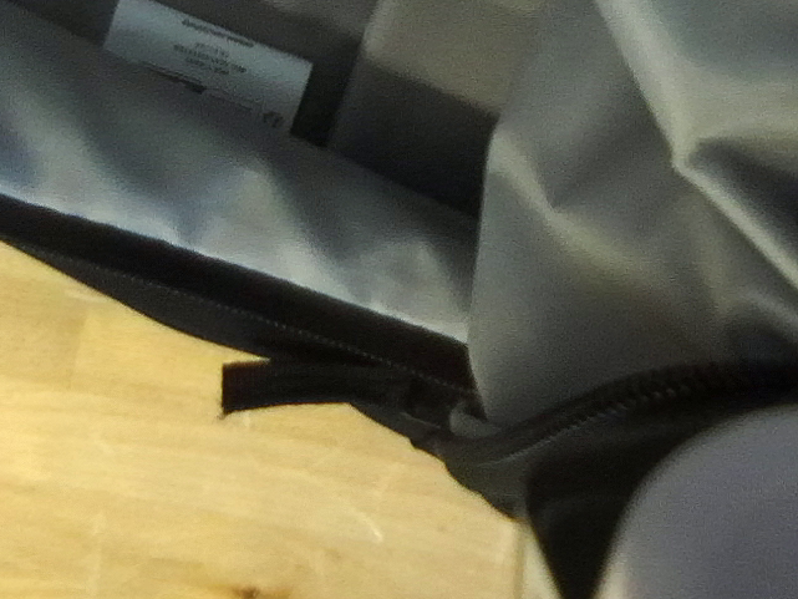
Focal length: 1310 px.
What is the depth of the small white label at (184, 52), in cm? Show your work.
Physical size: about 4.5 cm
Edge pixels: (110, 23), (302, 98)
Apparent size = sqrt((302 - 110)^2 + (98 - 23)^2) = 206 px
Distance = focal length * physical size / apparent size = 1310 * 4.5 / 206 = 28.6 cm
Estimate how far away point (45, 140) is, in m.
0.252
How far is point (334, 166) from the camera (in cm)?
28.0
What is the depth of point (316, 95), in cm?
29.8
